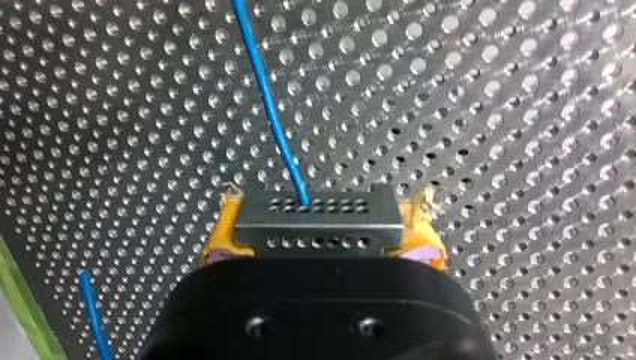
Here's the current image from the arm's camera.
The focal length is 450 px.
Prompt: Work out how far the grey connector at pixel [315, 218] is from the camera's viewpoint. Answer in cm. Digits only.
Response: 12

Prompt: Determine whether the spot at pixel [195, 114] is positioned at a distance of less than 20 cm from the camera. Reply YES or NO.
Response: NO

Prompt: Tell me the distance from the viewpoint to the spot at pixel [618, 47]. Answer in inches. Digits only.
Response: 9

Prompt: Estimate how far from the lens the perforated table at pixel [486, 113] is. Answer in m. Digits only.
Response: 0.27

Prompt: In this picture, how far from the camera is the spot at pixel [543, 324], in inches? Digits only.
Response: 13

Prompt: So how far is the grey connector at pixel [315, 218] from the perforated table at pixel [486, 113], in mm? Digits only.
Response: 193

